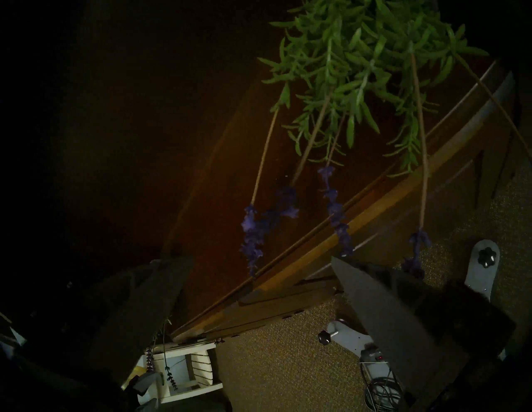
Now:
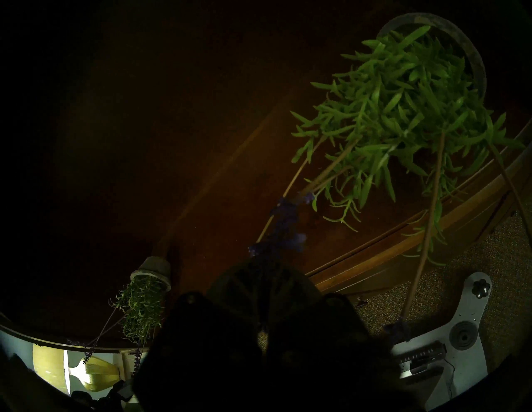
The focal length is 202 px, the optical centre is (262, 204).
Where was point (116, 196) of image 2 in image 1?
[114, 212]
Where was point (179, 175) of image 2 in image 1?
[166, 184]
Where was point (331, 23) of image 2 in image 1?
[275, 14]
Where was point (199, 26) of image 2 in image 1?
[149, 48]
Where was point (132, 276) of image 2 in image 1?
hidden
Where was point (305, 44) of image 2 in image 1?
[254, 41]
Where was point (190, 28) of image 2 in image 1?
[141, 51]
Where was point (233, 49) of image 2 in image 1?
[186, 61]
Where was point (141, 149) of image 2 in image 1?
[126, 166]
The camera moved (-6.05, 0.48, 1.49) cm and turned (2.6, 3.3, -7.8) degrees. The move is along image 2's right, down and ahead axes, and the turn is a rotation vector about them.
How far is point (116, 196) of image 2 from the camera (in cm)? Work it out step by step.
Same point in image 1: (114, 212)
Lens distortion: too large to triangulate
Depth: about 43.7 cm
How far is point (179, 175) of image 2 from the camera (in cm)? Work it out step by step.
Same point in image 1: (166, 184)
Lens distortion: small
Corrected for the turn = (166, 184) rotated by (-2.6, -3.3, 7.8) degrees = (155, 179)
Parallax in x = 155 - 179 = -24 px
Pixels from centre = 155 - 262 = -107 px
Depth = (focal length * move right - pixels from centre * move ahead) / parallax = (202 * (-6.05) - (-107) * 1.49) / (-24) = (-1222.1 - (-159.43)) / (-24) = -1062.67 / (-24) = 44.3 cm
